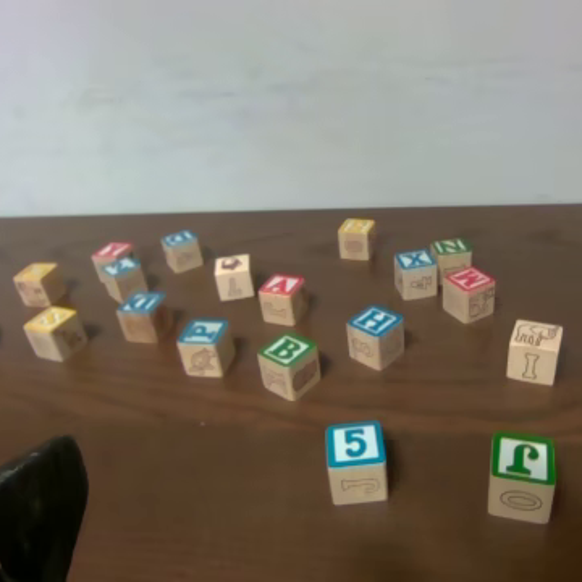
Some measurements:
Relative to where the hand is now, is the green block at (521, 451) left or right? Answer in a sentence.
That's right.

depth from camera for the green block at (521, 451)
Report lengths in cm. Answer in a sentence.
The depth is 26.4 cm.

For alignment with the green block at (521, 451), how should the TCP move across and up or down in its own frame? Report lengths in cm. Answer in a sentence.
Go 8.9 cm to the right and 11.3 cm down.

